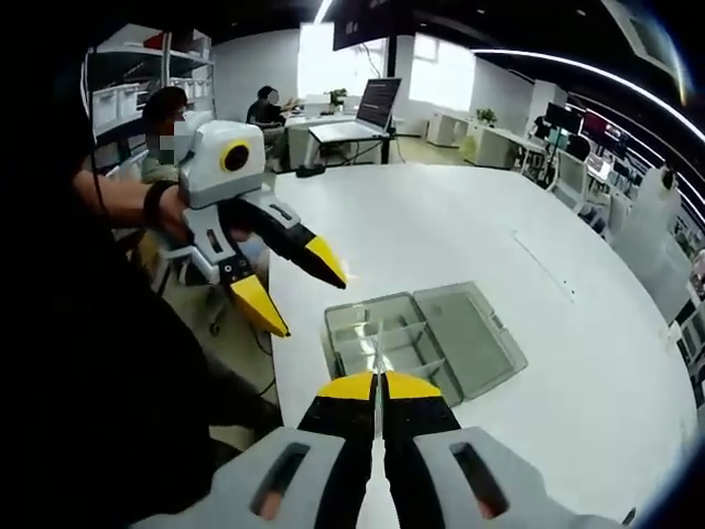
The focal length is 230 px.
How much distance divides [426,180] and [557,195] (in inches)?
80.44

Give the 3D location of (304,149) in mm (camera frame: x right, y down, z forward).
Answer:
(-709, -1292, 2224)

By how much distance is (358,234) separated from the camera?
48.4cm

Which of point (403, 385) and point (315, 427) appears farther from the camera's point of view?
point (403, 385)

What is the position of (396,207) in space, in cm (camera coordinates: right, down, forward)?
(6.7, -15.5, 57.9)

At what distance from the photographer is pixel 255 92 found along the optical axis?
3.034m

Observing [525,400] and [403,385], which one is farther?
[525,400]

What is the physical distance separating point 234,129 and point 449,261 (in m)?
0.409

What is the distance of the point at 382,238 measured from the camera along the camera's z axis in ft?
1.568

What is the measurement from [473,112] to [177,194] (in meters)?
6.084

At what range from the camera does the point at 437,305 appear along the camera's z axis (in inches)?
12.68

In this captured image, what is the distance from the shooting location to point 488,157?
3.606m

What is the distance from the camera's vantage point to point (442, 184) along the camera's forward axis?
0.731 metres

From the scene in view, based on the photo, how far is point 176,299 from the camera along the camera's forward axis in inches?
45.18

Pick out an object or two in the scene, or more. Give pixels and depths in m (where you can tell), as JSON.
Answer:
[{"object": "thin clear divider", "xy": [377, 355]}, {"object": "clear plastic box", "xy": [344, 331]}, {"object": "laptop", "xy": [380, 105], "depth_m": 0.791}]

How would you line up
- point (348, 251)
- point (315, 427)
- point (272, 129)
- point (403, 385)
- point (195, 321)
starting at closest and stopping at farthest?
point (315, 427) < point (403, 385) < point (348, 251) < point (195, 321) < point (272, 129)

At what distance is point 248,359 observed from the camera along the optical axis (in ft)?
3.187

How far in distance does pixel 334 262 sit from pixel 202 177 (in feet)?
0.429
